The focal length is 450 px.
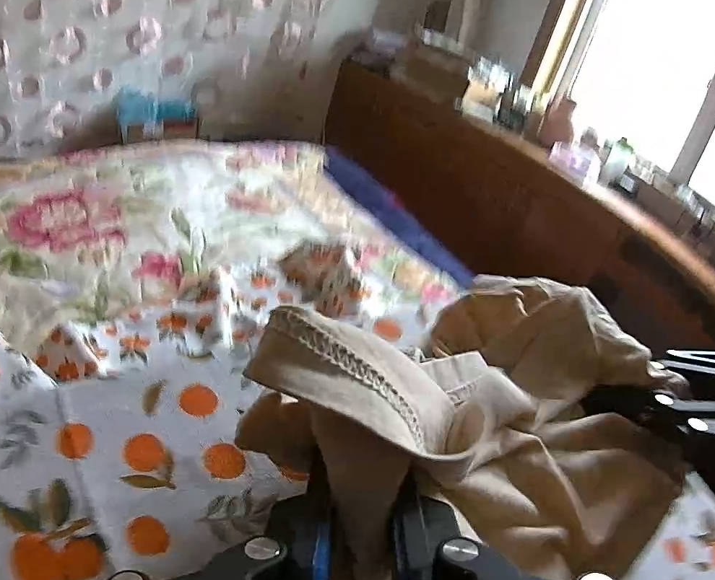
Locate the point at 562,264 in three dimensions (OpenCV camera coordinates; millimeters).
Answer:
(623, -94, 1267)

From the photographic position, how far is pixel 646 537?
123 millimetres

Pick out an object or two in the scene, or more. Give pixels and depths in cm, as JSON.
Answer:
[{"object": "floral bedspread", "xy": [48, 233], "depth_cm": 68.4}, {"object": "orange-print cloth", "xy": [12, 485], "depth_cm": 13.9}, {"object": "crumpled beige garment", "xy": [518, 449], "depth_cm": 12.7}, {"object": "long wooden sideboard", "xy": [518, 190], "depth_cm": 135.4}]

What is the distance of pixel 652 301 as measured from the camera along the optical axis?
3.449ft

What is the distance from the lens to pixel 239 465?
187mm

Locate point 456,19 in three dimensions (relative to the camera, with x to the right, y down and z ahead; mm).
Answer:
(437, -1251, 1731)

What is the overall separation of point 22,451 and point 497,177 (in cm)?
146.9

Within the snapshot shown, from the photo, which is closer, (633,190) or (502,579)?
(502,579)

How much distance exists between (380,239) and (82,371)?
2.280 ft

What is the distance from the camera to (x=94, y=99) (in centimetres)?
139.5

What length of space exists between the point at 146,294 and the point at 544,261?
1143mm

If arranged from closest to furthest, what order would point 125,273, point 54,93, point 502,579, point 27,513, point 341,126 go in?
point 502,579 < point 27,513 < point 125,273 < point 54,93 < point 341,126

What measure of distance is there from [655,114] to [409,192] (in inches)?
41.47

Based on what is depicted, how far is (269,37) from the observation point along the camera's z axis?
64.92 inches

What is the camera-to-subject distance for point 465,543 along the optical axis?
2.77 inches

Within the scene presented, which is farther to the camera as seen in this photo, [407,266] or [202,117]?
[202,117]

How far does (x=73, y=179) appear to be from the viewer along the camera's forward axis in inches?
34.16

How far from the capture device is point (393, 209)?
1.17 metres
